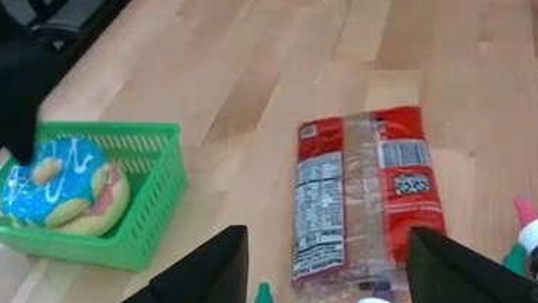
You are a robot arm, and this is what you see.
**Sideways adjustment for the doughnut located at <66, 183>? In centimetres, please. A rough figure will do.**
left 17 cm

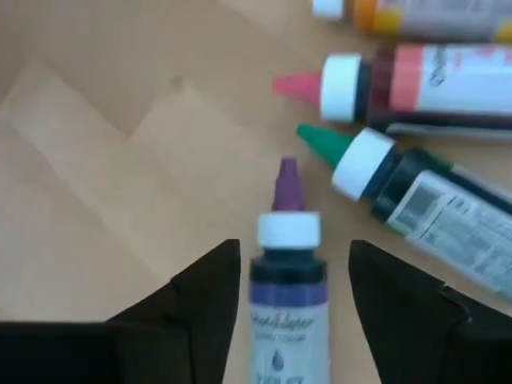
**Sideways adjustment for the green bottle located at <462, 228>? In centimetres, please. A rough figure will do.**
right 6 cm

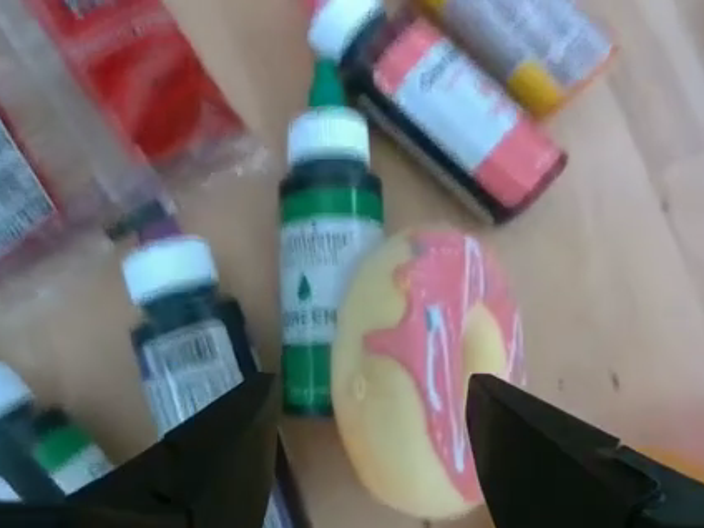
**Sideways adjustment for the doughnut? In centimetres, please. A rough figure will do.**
right 2 cm

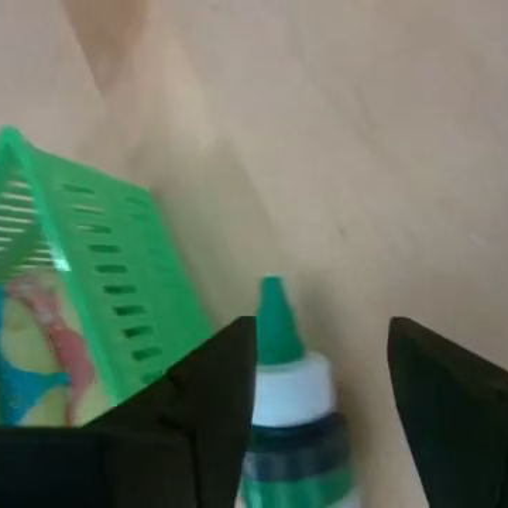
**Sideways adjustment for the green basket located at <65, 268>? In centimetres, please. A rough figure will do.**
left 7 cm

